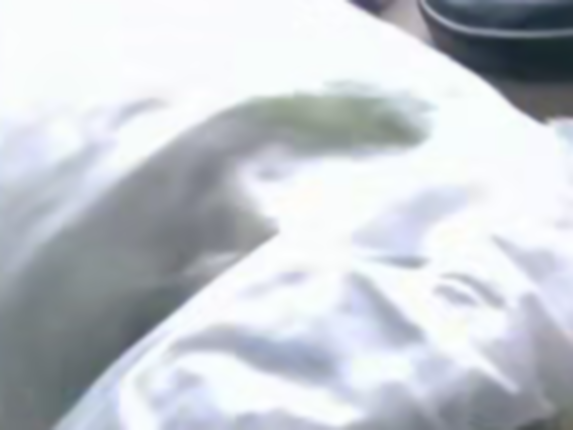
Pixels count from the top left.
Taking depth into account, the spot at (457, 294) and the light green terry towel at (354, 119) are 0.024 metres apart.
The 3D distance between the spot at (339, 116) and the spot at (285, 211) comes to 0.014 metres.
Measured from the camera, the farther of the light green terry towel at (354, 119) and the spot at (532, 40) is the spot at (532, 40).
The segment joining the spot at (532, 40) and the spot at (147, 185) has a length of 0.211 metres.
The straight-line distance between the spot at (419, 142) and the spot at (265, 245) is 0.021 metres.
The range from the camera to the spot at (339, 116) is 0.079 metres.
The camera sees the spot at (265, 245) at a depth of 0.070 metres.
